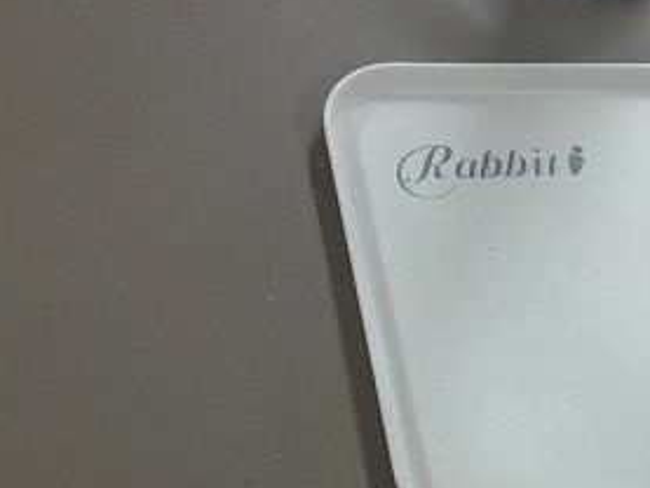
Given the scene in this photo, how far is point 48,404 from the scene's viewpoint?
381 millimetres

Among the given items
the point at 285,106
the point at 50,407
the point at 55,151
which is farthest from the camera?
the point at 285,106

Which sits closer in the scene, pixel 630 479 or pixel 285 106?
pixel 630 479

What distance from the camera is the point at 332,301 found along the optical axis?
419mm

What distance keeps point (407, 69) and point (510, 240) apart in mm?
89

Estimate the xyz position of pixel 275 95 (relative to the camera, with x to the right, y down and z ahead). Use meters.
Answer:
(-0.020, -0.062, 0.475)

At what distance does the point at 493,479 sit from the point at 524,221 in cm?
12.0

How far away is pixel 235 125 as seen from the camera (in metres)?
0.46

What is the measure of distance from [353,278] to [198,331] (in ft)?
0.21

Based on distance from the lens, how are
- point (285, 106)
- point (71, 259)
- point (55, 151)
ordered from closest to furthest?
point (71, 259) → point (55, 151) → point (285, 106)

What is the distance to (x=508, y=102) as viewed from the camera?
0.49 metres

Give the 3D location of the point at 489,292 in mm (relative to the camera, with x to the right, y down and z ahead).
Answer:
(65, 19, 430)

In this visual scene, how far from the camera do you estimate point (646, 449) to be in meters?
0.40

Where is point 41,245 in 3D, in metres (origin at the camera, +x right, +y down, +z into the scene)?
(-0.102, 0.001, 0.417)

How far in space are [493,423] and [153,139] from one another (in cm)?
17.6

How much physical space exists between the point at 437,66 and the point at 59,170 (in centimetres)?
16.3

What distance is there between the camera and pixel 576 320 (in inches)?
16.85

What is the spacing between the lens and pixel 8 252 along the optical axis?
414mm

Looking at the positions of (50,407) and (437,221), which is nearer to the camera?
(50,407)

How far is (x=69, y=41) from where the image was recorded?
0.47 metres

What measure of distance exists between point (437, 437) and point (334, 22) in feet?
0.68

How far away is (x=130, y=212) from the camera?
1.412 ft

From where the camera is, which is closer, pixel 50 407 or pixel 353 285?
pixel 50 407
